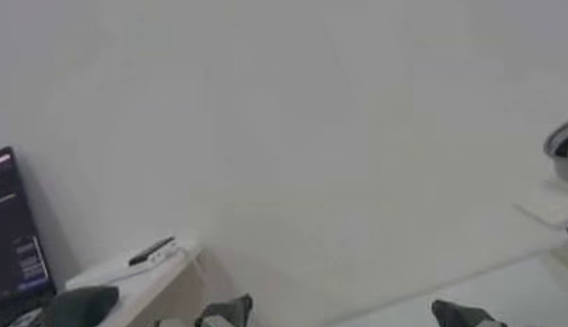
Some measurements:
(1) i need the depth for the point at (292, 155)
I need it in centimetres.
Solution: Roughly 69.8 centimetres.
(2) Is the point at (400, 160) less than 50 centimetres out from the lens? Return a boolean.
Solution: False
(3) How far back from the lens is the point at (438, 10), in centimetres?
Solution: Around 62.7 centimetres.
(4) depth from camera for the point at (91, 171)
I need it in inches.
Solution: Depth: 30.1 inches.
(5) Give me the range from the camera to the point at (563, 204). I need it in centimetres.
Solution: The point at (563, 204) sits about 31.7 centimetres away.
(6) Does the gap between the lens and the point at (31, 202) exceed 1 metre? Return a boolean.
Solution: False
